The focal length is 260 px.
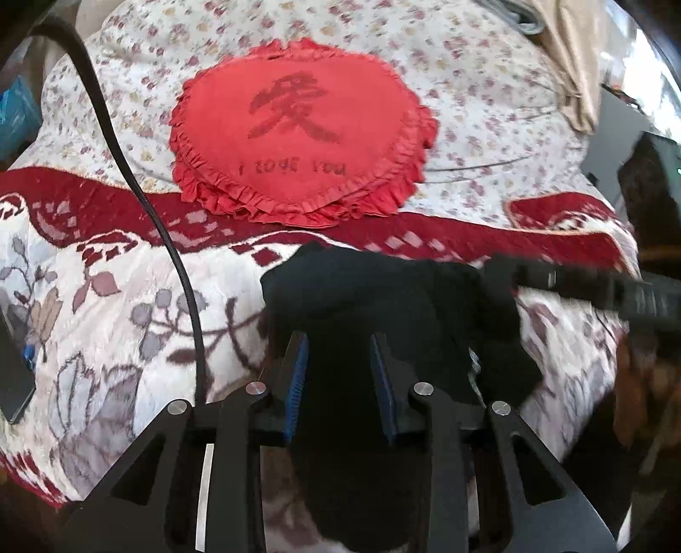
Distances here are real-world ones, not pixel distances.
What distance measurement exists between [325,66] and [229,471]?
43.6 cm

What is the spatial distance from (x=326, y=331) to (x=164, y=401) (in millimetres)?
134

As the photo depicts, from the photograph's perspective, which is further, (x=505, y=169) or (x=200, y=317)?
(x=505, y=169)

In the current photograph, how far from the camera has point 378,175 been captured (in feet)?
1.083

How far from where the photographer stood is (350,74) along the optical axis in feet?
0.989

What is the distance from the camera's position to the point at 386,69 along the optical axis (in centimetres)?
31.9

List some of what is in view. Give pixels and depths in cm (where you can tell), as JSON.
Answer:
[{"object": "flowered blanket", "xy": [107, 323]}, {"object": "black cable", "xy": [128, 170]}, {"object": "floral bedsheet", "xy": [490, 85], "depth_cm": 41.8}, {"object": "black pants", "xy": [383, 306]}, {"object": "red heart-shaped frilled cushion", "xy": [298, 132], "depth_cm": 28.6}]

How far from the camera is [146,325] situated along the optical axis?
0.176 meters

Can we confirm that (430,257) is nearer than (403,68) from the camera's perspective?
Yes

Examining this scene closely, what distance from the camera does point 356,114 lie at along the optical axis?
30.4 centimetres

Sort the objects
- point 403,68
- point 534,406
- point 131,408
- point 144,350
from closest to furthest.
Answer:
point 131,408
point 144,350
point 534,406
point 403,68

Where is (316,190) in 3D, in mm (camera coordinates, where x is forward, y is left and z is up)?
(305, 26, 107)

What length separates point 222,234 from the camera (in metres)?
0.262

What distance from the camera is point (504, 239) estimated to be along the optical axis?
36.2 centimetres

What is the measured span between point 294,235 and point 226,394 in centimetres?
17.5

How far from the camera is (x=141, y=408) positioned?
0.136m

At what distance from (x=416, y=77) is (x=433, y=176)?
0.731 ft

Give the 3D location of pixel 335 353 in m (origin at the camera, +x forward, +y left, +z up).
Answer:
(0.145, 0.001, -0.043)
